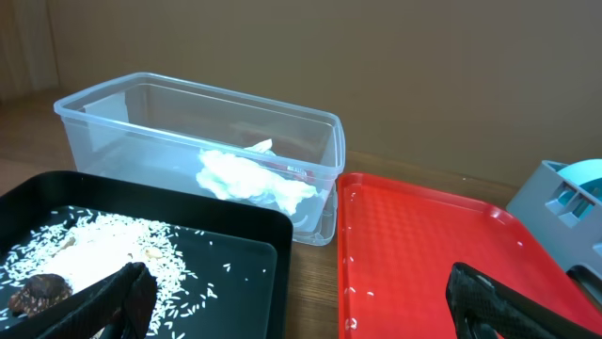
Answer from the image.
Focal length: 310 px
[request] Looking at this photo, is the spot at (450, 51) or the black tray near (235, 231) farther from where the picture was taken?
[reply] the spot at (450, 51)
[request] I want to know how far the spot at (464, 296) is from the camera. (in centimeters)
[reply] around 8.5 cm
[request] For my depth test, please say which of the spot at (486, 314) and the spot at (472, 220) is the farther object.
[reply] the spot at (472, 220)
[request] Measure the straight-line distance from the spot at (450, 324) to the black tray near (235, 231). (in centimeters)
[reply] around 24.0 cm
